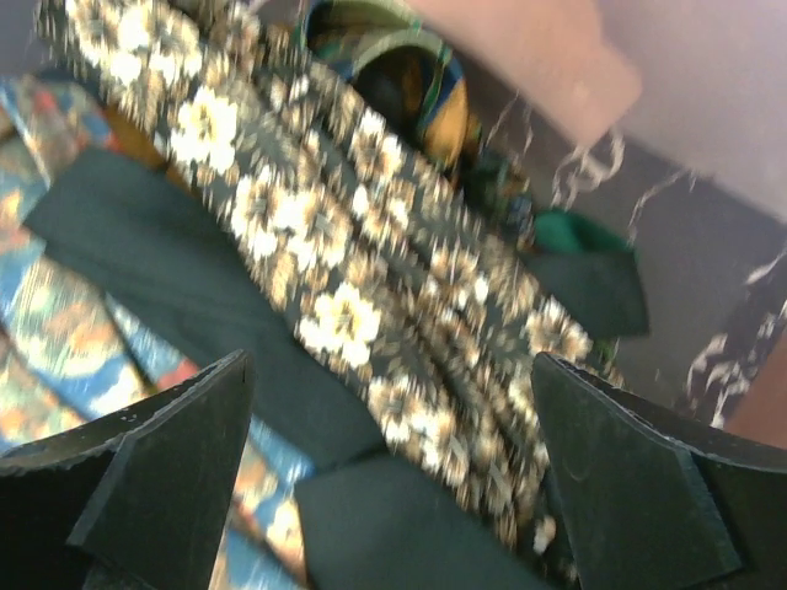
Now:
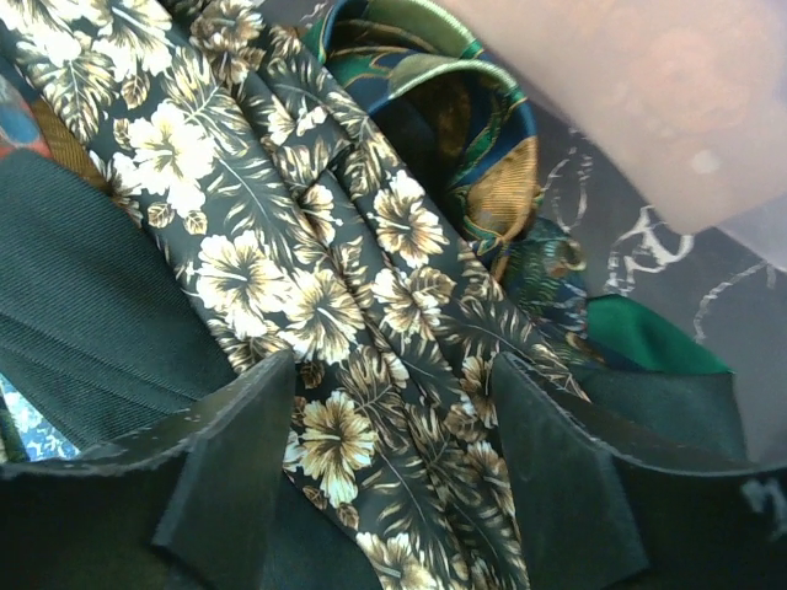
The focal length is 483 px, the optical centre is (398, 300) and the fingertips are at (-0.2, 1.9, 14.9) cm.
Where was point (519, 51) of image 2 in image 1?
[448, 21]
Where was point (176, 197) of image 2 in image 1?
[215, 159]
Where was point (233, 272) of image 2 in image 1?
[256, 205]
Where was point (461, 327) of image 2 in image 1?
[425, 228]
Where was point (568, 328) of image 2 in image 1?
[519, 237]
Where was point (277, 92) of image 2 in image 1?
[277, 72]
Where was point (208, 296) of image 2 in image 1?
[238, 229]
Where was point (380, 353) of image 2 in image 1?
[367, 253]
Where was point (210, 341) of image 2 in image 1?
[239, 264]
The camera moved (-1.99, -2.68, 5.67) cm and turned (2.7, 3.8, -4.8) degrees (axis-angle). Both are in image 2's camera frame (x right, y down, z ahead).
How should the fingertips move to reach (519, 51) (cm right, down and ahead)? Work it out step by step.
Same point in image 1: (448, 21)
Lens distortion: small
Corrected for the turn = (448, 21) rotated by (-2.7, -3.8, 4.8) degrees = (436, 56)
Shift in x = 436 - 519 = -83 px
Pixels from centre = 436 - 398 = 38 px
Depth = (focal length * move right - pixels from centre * move ahead) / shift = (483 * (-1.99) - 38 * 5.67) / (-83) = (-961.17 - 215.46) / (-83) = -1176.63 / (-83) = 14.2 cm
Right of the camera = (x - centre x) * depth / focal length = (519 - 398) * 14.2 / 483 = 3.6 cm
Down from the camera = (y - centre y) * depth / focal length = (51 - 300) * 14.2 / 483 = -7.3 cm
Offset = (right, down, depth) - fingertips = (3.6, -7.3, 14.2) - (-0.2, 1.9, 14.9) = (3.8, -9.2, -0.7) cm
Would closing now pinch that exact spot? no
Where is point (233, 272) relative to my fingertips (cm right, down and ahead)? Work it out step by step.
Same point in image 1: (256, 205)
Lens distortion: small
Corrected for the turn = (256, 205) rotated by (-2.7, -3.8, 4.8) degrees = (230, 214)
Shift in y = 214 - 272 = -58 px
Pixels from centre = 214 - 300 = -86 px
Depth = (focal length * move down - pixels from centre * move ahead) / shift = (483 * (-2.68) - (-86) * 5.67) / (-58) = (-1294.44 - (-487.62)) / (-58) = -806.82 / (-58) = 13.9 cm
Right of the camera = (x - centre x) * depth / focal length = (233 - 398) * 13.9 / 483 = -4.7 cm
Down from the camera = (y - centre y) * depth / focal length = (272 - 300) * 13.9 / 483 = -0.8 cm
Offset = (right, down, depth) - fingertips = (-4.7, -0.8, 13.9) - (-0.2, 1.9, 14.9) = (-4.5, -2.7, -1.0) cm
Would closing now pinch that exact spot? no
